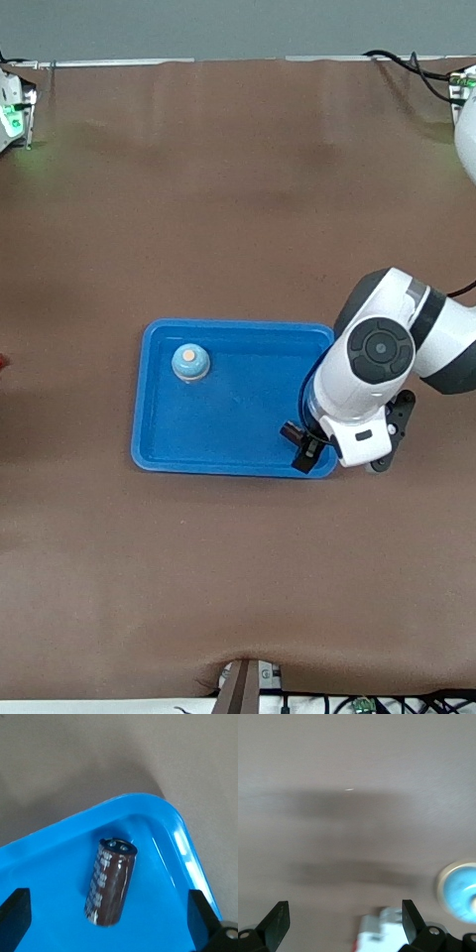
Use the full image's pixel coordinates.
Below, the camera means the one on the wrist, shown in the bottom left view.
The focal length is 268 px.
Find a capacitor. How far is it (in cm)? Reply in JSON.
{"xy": [110, 881], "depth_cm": 19.0}
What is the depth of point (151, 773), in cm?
20.4
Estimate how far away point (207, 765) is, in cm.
20.4
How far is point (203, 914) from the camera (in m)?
0.12
